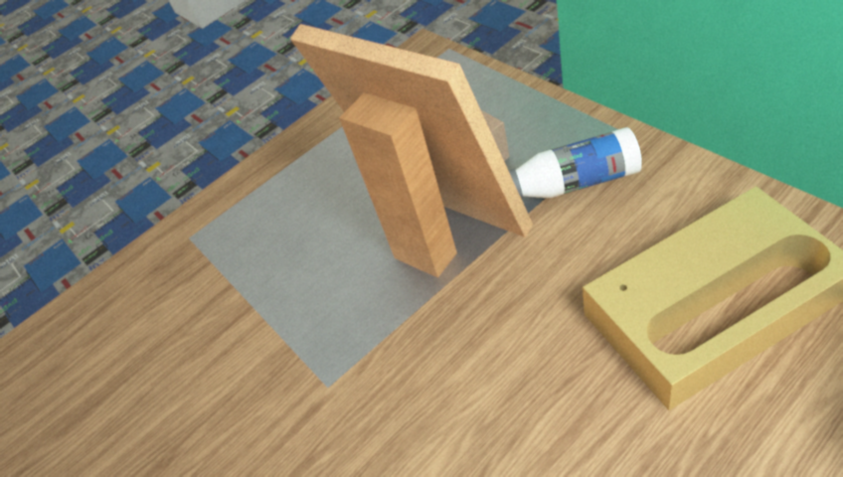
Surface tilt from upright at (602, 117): 89 deg
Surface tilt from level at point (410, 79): 76 deg
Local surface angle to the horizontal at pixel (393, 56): 14 deg
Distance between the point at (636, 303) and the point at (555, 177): 160 millimeters
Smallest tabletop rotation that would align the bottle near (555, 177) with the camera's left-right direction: 11 deg
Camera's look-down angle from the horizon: 48 deg
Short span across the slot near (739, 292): 39 millimeters
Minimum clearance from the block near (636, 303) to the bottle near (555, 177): 93 millimeters
